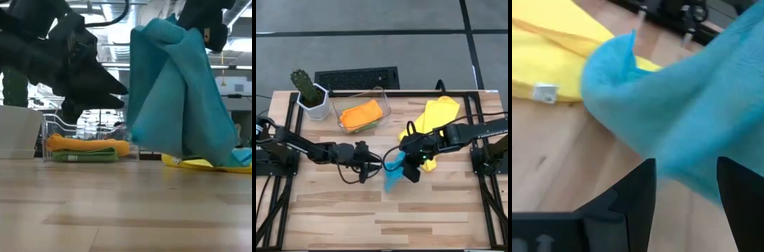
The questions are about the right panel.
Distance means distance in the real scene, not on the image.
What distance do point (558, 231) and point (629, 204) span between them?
28 millimetres

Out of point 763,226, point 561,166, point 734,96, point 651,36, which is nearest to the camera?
point 763,226

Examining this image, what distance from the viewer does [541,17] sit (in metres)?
0.316

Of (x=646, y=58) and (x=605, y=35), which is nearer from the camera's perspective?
(x=605, y=35)

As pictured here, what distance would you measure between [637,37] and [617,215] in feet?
1.304

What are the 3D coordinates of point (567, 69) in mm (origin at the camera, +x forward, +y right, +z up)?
(283, -83, 67)

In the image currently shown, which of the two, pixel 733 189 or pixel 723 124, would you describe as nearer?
pixel 733 189

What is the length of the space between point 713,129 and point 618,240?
82 millimetres

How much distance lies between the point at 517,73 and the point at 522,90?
2.8 cm

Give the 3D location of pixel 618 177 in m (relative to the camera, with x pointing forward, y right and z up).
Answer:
(0.209, -0.017, -0.047)

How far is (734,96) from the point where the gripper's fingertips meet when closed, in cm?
4.4

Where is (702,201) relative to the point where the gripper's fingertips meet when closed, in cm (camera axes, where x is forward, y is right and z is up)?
(11.0, 4.0, -5.4)

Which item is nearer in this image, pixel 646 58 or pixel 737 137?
pixel 737 137

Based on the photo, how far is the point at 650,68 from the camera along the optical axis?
12.12 inches

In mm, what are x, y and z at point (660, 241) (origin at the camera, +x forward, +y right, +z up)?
(180, 19, -93)

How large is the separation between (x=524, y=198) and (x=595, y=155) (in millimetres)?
66

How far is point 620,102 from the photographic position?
7.25 inches

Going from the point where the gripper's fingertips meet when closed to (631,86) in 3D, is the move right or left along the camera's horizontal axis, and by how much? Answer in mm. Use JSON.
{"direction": "left", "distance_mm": 28}

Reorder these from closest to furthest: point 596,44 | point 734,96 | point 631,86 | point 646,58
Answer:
point 734,96 < point 631,86 < point 596,44 < point 646,58

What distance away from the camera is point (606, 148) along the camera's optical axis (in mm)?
227

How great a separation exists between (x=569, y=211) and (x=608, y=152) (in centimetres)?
6.6

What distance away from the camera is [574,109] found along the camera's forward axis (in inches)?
9.79

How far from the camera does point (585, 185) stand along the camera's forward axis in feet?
0.640

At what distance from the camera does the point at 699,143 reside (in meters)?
0.118

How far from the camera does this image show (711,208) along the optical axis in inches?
8.43

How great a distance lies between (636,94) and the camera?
173 millimetres

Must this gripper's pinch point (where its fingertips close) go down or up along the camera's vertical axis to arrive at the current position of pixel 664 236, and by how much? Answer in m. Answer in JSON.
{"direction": "down", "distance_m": 0.071}
